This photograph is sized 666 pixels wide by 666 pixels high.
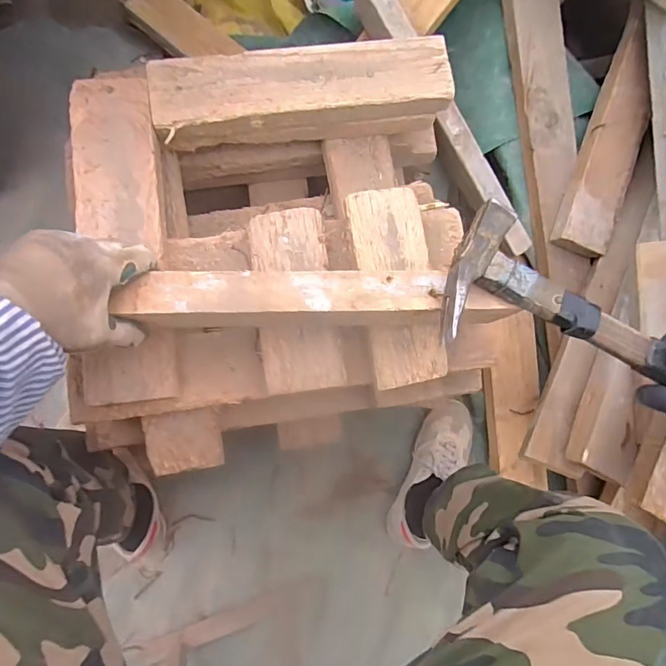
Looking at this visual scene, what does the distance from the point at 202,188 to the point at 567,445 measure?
629mm

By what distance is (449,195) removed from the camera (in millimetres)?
948

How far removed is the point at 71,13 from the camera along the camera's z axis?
909mm

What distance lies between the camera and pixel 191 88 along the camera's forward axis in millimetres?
548

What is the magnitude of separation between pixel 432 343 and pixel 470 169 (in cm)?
35.6

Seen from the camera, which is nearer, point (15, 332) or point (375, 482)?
point (15, 332)

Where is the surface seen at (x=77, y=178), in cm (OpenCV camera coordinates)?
(-27.7, -16.7, 52.1)

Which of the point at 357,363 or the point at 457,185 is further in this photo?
the point at 457,185

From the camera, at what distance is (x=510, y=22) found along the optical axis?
780 millimetres

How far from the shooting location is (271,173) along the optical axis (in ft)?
2.30

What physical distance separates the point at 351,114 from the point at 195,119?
0.600 ft

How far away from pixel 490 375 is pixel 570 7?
849 millimetres

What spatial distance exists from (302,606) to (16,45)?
1.12 meters

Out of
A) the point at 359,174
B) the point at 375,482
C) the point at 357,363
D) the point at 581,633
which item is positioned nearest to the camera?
the point at 581,633

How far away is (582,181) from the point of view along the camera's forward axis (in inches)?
29.85

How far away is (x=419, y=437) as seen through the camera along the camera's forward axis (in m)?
0.88

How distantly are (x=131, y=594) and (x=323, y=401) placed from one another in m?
0.52

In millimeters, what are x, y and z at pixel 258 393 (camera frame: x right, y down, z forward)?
(-84, 68, 543)

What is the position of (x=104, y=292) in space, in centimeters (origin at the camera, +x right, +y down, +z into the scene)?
(-18.6, -3.3, 39.0)

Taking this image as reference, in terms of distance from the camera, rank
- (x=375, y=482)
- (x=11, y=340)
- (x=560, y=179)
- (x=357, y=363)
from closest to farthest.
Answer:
(x=11, y=340) < (x=357, y=363) < (x=560, y=179) < (x=375, y=482)

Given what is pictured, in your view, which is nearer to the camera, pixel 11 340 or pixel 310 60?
pixel 11 340

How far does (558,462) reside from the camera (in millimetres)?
692

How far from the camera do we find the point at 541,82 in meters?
0.78
